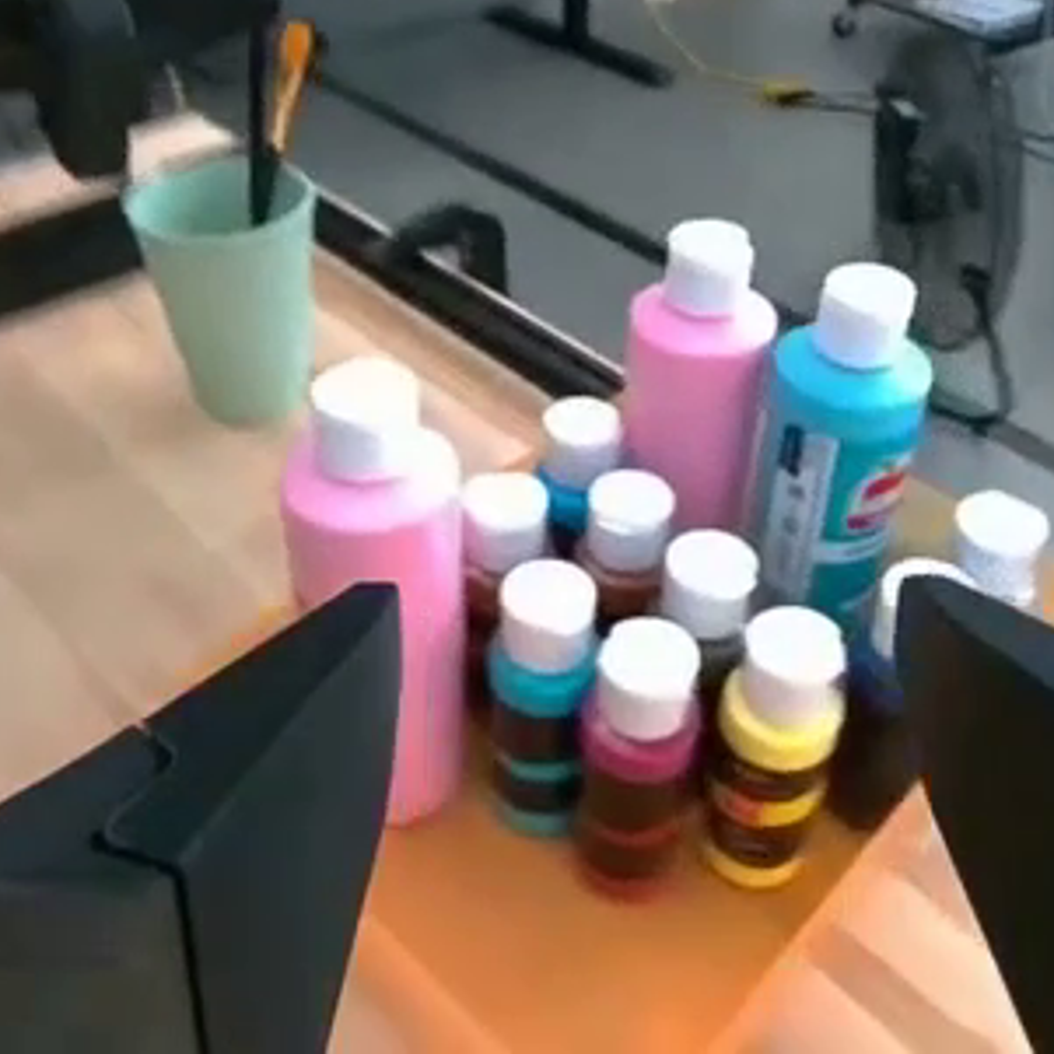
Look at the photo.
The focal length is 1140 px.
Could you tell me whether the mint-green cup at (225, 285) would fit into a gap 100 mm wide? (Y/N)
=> Y
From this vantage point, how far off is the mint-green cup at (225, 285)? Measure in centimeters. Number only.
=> 49.3
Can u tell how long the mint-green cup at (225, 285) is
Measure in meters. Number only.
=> 0.124
